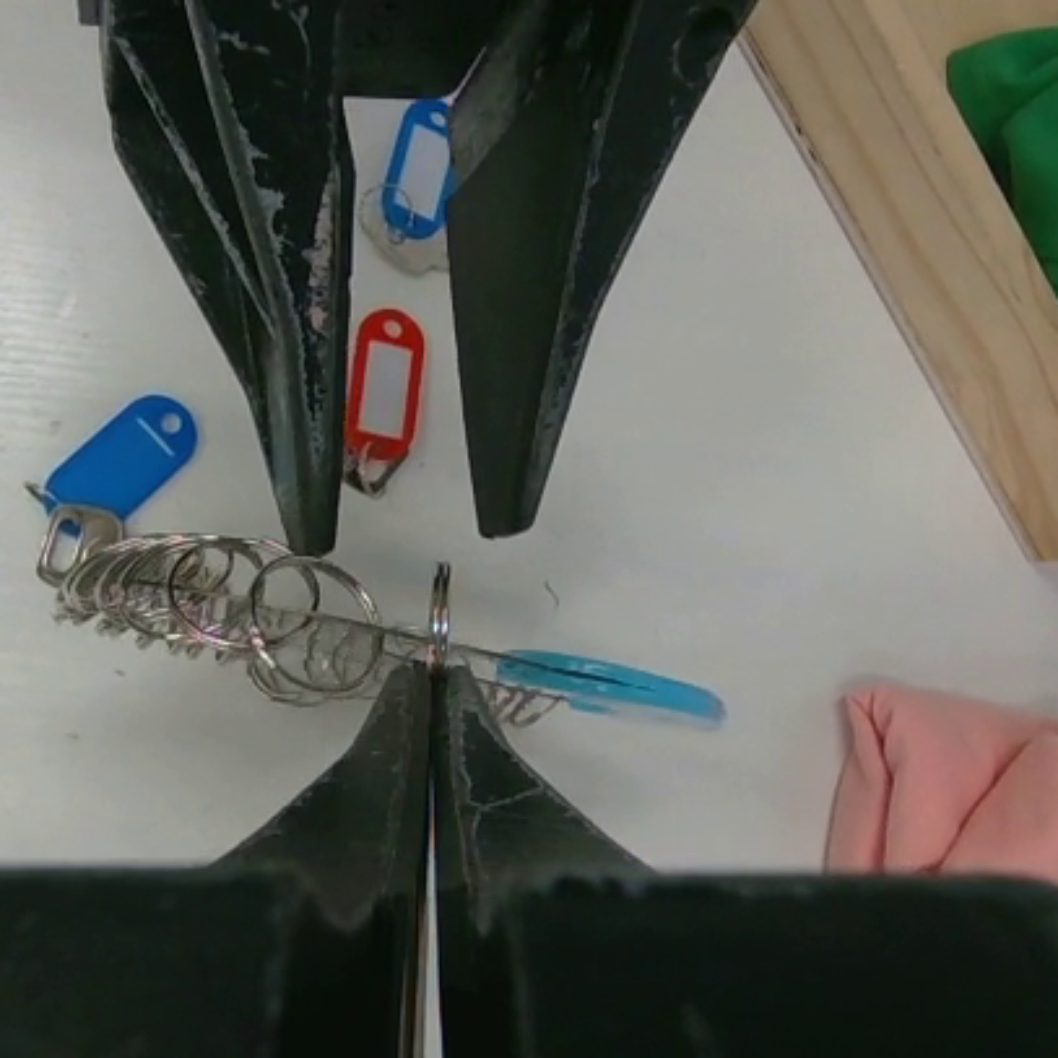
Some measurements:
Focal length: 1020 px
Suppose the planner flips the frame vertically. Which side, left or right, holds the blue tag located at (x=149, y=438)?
left

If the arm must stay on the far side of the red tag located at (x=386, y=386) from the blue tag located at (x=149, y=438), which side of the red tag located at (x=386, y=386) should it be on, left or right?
right

